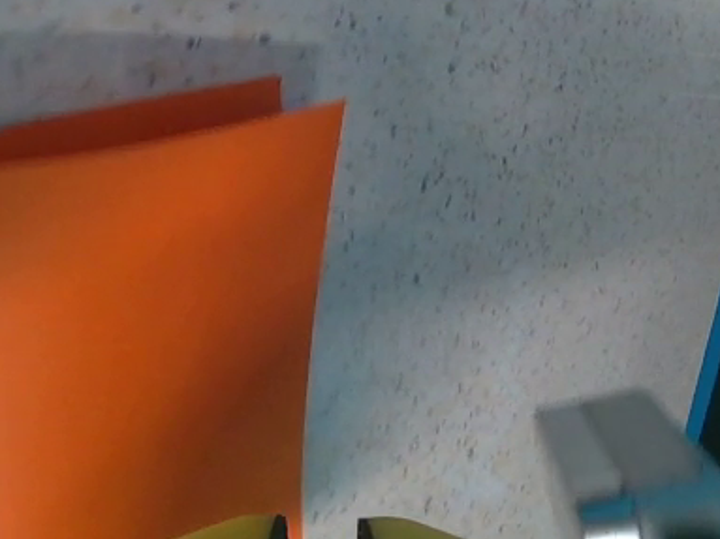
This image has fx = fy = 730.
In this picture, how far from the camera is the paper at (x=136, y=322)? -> Somewhere near 6.2in.
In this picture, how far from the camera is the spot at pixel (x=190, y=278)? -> Somewhere near 6.5in.
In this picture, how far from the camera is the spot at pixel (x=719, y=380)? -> Somewhere near 25.2in.
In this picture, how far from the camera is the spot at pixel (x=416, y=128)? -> Somewhere near 8.9in.
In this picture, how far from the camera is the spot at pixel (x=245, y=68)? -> Somewhere near 6.7in.
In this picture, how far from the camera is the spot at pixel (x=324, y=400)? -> Somewhere near 8.8in.
